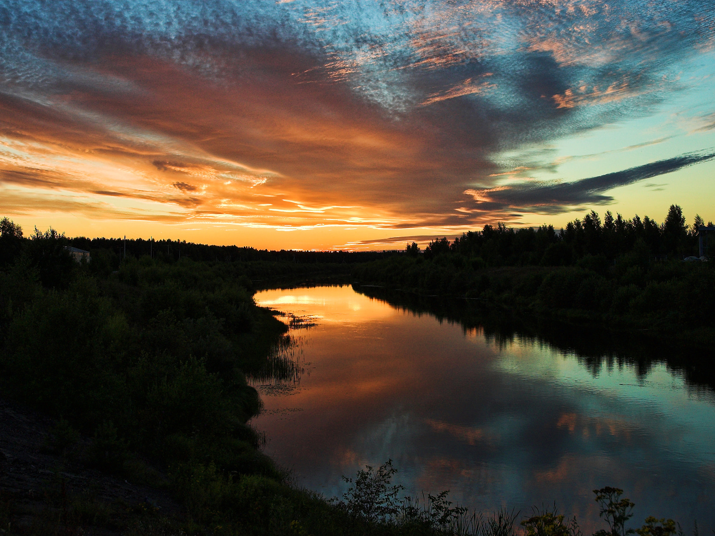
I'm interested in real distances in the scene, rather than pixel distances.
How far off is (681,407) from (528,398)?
592cm

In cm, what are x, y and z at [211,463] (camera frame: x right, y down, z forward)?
(-322, 434, 989)

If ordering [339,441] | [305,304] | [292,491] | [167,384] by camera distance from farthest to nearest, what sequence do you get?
[305,304]
[339,441]
[167,384]
[292,491]

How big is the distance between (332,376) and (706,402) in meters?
16.5

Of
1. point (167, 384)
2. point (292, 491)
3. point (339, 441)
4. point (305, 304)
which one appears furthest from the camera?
point (305, 304)

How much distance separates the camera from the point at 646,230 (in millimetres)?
72735

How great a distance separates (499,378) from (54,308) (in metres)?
19.2

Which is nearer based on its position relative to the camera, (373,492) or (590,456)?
(373,492)

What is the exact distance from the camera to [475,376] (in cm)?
2304

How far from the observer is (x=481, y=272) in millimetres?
73809

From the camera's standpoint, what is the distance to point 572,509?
35.6ft

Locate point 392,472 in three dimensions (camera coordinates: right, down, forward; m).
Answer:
(0.86, 5.02, 10.91)

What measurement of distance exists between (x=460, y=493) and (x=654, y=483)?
18.1 feet

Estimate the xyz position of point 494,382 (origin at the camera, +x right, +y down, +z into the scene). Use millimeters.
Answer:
(6707, 5672, 21816)

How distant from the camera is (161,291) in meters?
25.0

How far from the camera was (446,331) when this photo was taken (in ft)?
121

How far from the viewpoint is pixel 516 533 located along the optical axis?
31.7ft

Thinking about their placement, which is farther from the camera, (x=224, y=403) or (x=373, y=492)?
(x=224, y=403)

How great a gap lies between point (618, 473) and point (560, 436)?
2.65 m

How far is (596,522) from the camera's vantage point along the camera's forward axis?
34.2 feet

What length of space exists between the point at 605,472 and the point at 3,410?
15.6 metres

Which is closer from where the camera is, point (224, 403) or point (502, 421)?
point (224, 403)

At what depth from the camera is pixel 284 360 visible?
2494 cm
